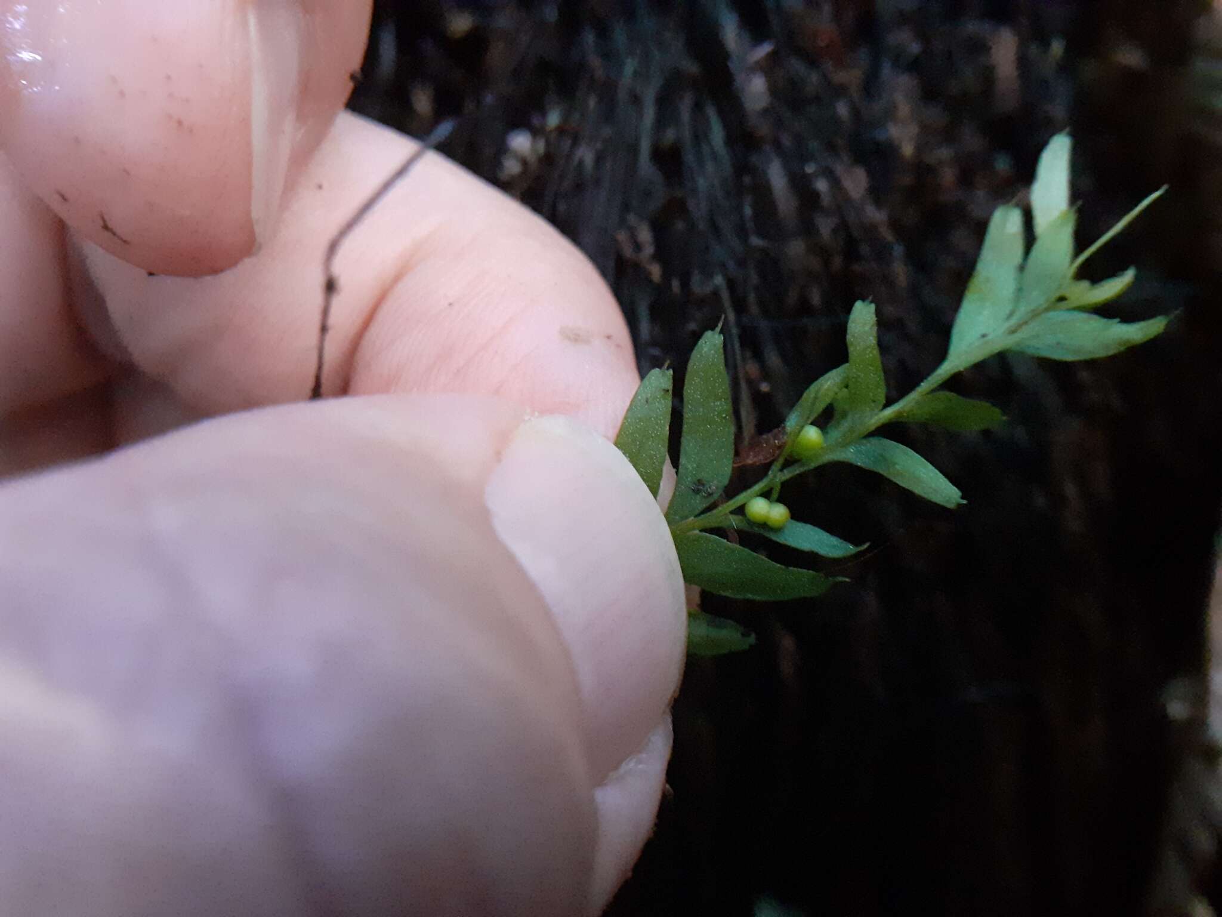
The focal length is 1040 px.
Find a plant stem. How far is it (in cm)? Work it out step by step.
Location: (852, 436)
Endpoints: (673, 536), (1033, 316)
Apparent size = √((1033 - 673)² + (536 - 316)²) = 422 px
Real size ≈ 1.9 cm
Distance = focal length · real size / apparent size = 1040 · 1.9 / 422 = 4.7 cm
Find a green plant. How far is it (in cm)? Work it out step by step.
Location: (860, 409)
Endpoints: (675, 541), (1159, 193)
Apparent size = √((1159 - 675)² + (541 - 193)²) = 596 px
Real size ≈ 2.7 cm
Distance = focal length · real size / apparent size = 1040 · 2.7 / 596 = 4.7 cm
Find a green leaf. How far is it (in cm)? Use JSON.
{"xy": [703, 431], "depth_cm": 4.6}
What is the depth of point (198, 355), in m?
0.058
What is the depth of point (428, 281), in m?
0.058
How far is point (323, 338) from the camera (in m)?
0.059
